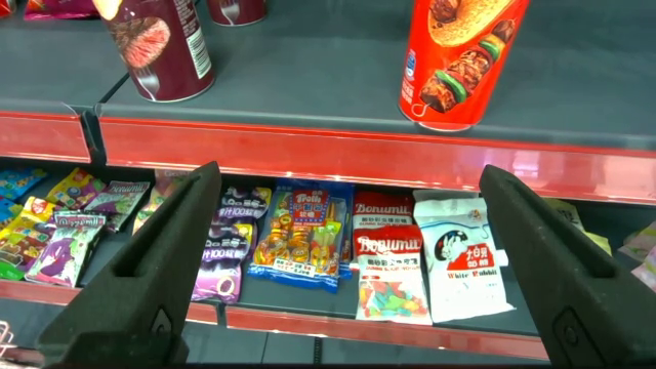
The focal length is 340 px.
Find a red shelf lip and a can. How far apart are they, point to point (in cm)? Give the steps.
Red shelf lip: at (251, 319), depth ≈ 57.6 cm
Can: at (463, 30), depth ≈ 19.4 cm
Offset in the image plane ≈ 37.3 cm
Depth offset = 57.6 − 19.4 = 38.2 cm
Distance = √(offset in the image plane² + depth offset²) = √(37.3² + 38.2²) = 53.4 cm
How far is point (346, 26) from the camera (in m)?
0.37
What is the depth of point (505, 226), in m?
0.11
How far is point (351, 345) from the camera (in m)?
0.87
